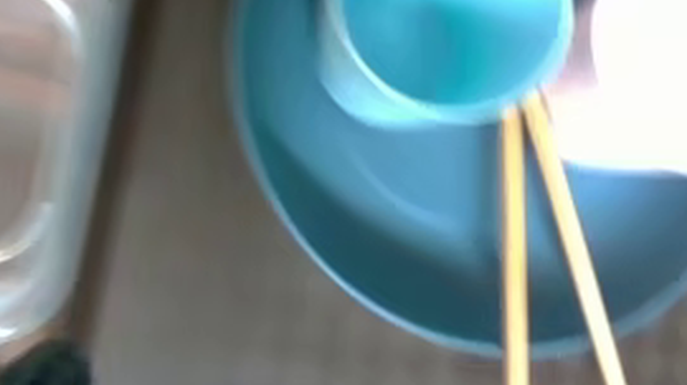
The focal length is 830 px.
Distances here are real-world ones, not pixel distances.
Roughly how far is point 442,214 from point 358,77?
9.8cm

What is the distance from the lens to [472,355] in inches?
12.73

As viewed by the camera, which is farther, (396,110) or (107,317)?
(107,317)

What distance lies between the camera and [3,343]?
0.288 m

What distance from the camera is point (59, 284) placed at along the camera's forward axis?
292 millimetres

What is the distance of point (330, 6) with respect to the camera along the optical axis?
9.03 inches

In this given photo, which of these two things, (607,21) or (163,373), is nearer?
(607,21)

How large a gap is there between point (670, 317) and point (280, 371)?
16.3 cm

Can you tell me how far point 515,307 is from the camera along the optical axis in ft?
0.895

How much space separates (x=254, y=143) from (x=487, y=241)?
11.0 centimetres

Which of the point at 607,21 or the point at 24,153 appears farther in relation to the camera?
the point at 24,153

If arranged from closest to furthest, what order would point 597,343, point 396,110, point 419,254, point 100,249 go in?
point 396,110, point 597,343, point 100,249, point 419,254

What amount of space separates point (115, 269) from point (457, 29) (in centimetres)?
14.5

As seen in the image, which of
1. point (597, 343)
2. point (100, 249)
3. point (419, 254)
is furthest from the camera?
point (419, 254)

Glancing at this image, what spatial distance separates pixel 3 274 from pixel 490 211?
0.177 m

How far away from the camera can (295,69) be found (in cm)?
30.5

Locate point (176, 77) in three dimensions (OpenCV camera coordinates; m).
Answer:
(-0.062, -0.043, 0.308)

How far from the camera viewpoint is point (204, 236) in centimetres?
30.5

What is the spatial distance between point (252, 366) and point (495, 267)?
98mm

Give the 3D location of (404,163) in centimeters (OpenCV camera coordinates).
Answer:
(2.4, -1.2, 32.1)

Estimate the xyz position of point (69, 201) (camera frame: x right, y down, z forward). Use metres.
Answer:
(-0.095, 0.002, 0.296)

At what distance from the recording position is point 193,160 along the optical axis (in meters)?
0.307

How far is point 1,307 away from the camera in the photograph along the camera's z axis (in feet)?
0.946
